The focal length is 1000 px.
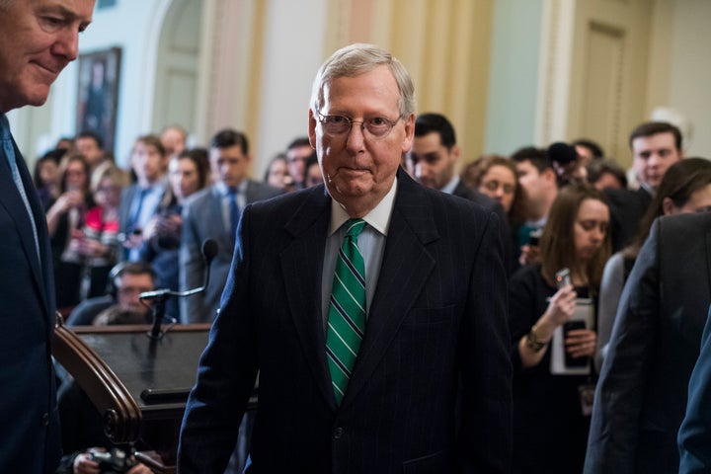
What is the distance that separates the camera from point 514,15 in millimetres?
7742

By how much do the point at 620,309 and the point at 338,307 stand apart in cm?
97

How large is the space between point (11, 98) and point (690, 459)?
145 cm

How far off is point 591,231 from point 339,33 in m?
4.43

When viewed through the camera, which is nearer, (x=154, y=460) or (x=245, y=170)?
(x=154, y=460)

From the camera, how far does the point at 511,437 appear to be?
2.09m

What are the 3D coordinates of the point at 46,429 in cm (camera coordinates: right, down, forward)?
(-63, 39, 203)

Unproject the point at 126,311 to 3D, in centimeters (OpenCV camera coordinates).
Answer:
(-105, 34, 458)

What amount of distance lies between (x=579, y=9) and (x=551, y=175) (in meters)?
2.34

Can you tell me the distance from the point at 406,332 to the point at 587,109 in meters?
5.64

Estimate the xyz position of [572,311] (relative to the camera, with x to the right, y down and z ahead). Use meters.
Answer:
(0.76, 0.26, 3.51)

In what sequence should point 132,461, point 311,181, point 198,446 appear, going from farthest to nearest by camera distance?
point 311,181 → point 132,461 → point 198,446

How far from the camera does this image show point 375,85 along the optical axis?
79.6 inches

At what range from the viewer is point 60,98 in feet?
46.5

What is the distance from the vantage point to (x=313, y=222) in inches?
84.0

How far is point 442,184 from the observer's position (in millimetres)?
4496

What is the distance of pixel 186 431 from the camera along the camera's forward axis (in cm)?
209

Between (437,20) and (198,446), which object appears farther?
(437,20)

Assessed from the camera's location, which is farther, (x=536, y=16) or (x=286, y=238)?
(x=536, y=16)

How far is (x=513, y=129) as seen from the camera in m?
7.73

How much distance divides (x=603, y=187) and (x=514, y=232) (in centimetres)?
69

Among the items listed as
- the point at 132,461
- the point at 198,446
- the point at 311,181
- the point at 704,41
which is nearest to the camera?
the point at 198,446

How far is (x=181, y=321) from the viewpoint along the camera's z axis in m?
5.52
